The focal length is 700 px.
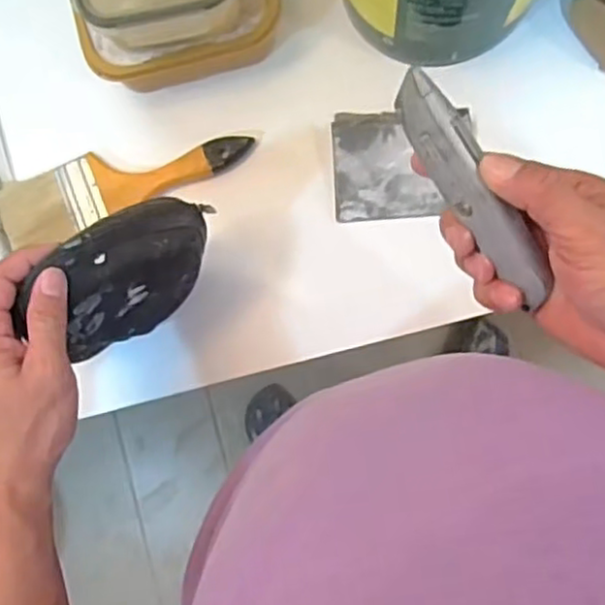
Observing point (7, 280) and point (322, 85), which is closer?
point (7, 280)

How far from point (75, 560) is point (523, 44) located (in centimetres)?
119.4

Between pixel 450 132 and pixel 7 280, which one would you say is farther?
pixel 7 280

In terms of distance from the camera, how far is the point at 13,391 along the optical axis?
400 millimetres

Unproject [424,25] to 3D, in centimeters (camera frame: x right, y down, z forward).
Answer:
(8.8, -20.1, 51.8)

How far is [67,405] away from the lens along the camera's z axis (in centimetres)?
41.7

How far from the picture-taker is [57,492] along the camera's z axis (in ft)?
4.309

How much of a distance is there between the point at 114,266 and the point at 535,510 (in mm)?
298

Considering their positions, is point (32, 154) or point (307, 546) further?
point (32, 154)

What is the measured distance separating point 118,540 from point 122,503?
0.073 metres

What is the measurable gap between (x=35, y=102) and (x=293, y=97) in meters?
0.233

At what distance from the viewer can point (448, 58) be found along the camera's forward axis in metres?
0.575

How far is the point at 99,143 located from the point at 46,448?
0.309 metres

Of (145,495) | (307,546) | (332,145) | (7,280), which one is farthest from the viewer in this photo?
(145,495)

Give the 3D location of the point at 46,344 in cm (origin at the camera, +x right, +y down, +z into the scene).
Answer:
(-15.4, 2.5, 40.9)

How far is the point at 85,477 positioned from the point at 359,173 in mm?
989

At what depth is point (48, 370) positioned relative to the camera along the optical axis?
408 millimetres

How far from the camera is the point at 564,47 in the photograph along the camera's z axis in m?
0.601

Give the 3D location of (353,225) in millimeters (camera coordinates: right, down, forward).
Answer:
(42, -65, 593)

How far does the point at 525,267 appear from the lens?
15.16 inches

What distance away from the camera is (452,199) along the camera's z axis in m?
0.383

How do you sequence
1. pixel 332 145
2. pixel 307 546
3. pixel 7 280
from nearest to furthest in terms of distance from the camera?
1. pixel 307 546
2. pixel 7 280
3. pixel 332 145

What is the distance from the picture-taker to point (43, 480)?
1.344 ft
